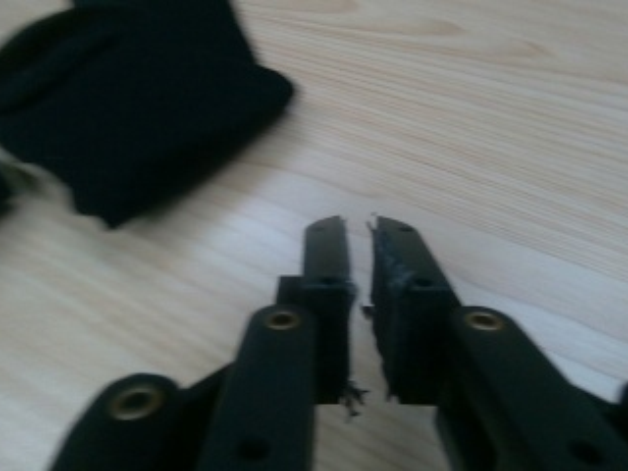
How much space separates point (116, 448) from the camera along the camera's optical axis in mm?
50

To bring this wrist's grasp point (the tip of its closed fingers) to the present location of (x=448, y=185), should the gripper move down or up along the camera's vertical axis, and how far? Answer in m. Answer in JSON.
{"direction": "up", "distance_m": 0.024}

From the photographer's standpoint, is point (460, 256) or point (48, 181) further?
point (48, 181)

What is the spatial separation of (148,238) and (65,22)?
0.115 meters

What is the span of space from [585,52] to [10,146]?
0.236 meters

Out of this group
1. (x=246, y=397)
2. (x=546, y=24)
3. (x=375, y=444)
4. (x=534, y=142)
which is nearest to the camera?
(x=246, y=397)

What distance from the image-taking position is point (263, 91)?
163mm

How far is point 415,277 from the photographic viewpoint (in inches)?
3.06

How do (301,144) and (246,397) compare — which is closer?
(246,397)

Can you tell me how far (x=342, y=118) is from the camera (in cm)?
16.7

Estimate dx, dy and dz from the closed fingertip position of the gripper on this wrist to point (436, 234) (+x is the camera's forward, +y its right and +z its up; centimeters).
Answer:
(3.0, 3.2, 0.7)

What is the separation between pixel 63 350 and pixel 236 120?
0.311ft

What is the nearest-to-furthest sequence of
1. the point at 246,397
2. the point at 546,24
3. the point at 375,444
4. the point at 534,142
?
the point at 246,397 < the point at 375,444 < the point at 534,142 < the point at 546,24

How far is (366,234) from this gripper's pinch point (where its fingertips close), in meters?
0.033

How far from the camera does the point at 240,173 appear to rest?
15.8 cm

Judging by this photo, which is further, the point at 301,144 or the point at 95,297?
the point at 301,144

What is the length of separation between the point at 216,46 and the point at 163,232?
0.294 feet

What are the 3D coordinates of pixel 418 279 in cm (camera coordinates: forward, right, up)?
(7.8, 1.9, -0.8)

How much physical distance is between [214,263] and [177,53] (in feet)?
0.319

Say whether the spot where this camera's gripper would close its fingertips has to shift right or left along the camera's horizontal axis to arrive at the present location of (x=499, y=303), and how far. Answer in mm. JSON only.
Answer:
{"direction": "right", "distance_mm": 48}

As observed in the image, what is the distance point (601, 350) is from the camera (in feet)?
0.403

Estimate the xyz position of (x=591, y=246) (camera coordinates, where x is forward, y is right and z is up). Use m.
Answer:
(0.138, 0.090, -0.003)

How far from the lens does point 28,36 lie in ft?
0.596

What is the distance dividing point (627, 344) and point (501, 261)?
0.041 metres

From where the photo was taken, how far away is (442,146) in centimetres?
15.9

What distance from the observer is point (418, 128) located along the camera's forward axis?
163 millimetres

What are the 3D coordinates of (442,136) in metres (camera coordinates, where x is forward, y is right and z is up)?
(0.161, 0.049, 0.038)
